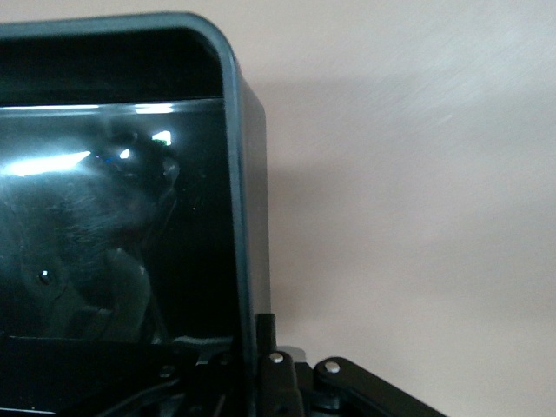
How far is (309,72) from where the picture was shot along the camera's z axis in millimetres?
208

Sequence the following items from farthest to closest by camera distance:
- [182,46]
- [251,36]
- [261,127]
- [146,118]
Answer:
[251,36] → [146,118] → [261,127] → [182,46]

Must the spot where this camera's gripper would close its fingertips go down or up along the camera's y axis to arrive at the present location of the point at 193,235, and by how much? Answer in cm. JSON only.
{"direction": "up", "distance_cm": 4.5}

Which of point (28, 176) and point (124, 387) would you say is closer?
point (124, 387)

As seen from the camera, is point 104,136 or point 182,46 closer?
point 182,46

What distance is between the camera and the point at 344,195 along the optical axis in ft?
0.726

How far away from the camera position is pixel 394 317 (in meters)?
0.234

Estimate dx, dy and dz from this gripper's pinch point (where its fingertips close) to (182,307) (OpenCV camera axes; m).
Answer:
(-0.049, 0.000, 0.041)

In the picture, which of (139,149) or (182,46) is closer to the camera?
(182,46)

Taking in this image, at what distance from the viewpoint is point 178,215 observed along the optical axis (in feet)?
0.625

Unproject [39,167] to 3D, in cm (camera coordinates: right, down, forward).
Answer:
(-13.7, -2.4, 19.0)

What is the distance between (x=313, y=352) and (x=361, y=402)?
0.165 meters

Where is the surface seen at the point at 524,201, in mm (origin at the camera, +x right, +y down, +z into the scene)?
(150, -5, 205)

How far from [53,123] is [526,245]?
0.290 m

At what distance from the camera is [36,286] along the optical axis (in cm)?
20.9

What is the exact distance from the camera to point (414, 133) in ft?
0.677

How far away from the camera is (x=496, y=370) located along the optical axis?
0.231 metres

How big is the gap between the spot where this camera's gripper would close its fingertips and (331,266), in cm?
8.6

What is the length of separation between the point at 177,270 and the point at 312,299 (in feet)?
0.320

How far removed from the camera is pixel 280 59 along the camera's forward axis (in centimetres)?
20.9

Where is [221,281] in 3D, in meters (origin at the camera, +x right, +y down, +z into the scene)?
(-0.034, 0.043, 0.199)

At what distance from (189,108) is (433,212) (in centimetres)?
16.1

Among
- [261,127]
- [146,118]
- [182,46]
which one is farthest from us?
[146,118]

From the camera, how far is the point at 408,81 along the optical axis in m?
0.200

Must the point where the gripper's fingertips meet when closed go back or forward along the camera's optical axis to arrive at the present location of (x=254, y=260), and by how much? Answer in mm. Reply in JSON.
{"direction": "back", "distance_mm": 52}

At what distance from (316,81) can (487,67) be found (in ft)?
0.324

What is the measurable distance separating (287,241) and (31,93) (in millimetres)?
163
